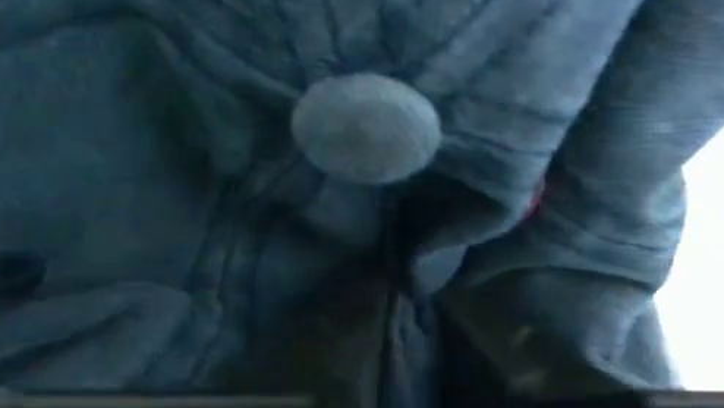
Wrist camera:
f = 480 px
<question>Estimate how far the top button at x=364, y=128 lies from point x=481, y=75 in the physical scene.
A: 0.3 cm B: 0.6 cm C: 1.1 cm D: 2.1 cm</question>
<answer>D: 2.1 cm</answer>
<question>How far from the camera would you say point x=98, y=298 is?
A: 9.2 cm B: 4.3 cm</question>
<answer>A: 9.2 cm</answer>
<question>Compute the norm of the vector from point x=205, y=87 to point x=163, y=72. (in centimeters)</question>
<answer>0.8 cm</answer>
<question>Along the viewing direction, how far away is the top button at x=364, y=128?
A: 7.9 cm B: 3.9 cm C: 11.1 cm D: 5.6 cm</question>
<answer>A: 7.9 cm</answer>
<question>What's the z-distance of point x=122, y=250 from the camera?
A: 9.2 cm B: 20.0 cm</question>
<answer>A: 9.2 cm</answer>
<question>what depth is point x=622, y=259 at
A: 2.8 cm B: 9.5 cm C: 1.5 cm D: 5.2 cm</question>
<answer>B: 9.5 cm</answer>
